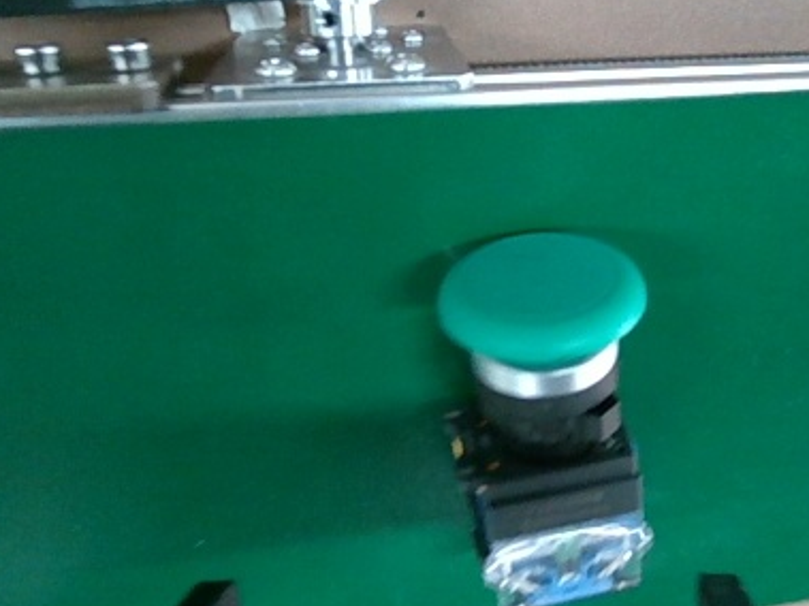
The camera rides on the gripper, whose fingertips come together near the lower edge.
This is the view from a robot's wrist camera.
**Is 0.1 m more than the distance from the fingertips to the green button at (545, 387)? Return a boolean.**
True

